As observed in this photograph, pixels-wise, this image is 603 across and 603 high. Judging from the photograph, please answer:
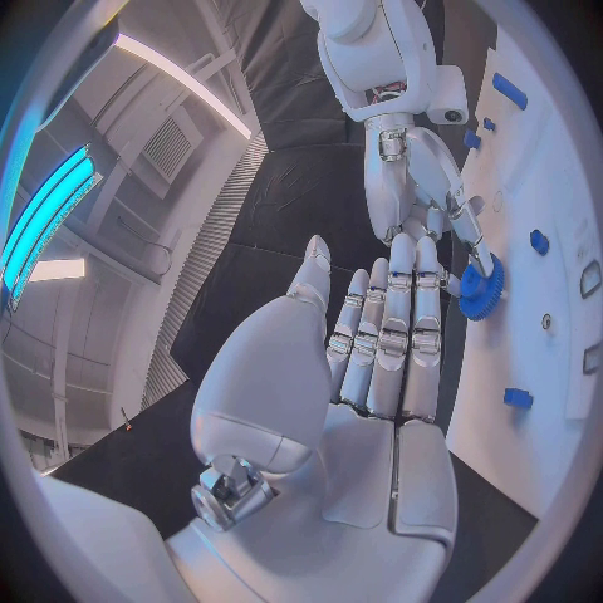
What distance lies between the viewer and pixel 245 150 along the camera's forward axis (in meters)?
1.434

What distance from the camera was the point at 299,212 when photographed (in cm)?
92.7

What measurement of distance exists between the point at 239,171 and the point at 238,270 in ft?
3.082

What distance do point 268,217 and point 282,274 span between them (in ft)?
1.159

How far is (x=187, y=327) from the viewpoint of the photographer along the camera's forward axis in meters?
0.933

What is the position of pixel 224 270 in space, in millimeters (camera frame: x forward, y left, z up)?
(1015, 520, 172)

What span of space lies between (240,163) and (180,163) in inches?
30.75

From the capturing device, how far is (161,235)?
53.75 inches

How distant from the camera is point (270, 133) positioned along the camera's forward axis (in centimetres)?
107.3

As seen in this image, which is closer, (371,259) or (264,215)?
(371,259)

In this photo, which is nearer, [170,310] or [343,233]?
[343,233]

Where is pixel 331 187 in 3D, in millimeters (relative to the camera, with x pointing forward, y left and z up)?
(900, -150, 543)

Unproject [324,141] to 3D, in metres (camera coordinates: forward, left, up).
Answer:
(1.005, -0.140, 0.934)

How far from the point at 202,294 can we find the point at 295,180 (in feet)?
2.807

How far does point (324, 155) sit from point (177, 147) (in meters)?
1.636

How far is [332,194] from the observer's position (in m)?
0.887

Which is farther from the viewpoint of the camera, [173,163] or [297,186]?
[173,163]

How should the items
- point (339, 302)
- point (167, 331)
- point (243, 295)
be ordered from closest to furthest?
1. point (339, 302)
2. point (243, 295)
3. point (167, 331)

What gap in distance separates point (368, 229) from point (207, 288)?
100.3 cm

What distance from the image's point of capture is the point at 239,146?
150.5 cm

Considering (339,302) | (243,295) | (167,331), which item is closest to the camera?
(339,302)

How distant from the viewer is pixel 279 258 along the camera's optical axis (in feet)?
2.968

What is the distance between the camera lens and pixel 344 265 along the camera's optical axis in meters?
0.774
